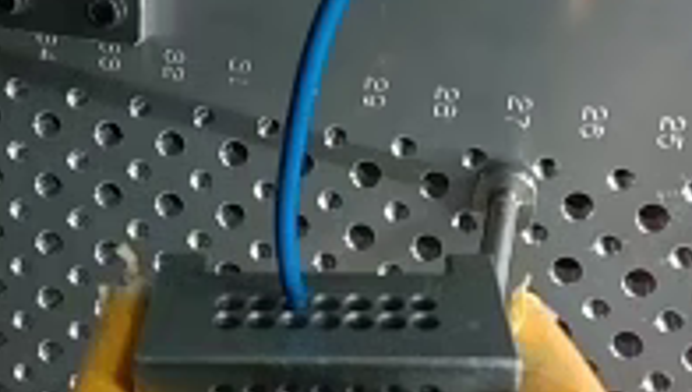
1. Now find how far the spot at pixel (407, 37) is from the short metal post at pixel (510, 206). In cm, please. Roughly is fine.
~5 cm.
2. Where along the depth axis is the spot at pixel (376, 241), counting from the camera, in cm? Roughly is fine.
~32 cm.
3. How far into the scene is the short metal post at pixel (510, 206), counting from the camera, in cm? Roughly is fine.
~29 cm.
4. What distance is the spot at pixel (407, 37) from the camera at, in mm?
~291 mm.
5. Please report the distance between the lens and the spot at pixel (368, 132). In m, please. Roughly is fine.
~0.30 m.
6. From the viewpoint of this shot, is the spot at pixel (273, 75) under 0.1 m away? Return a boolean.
False
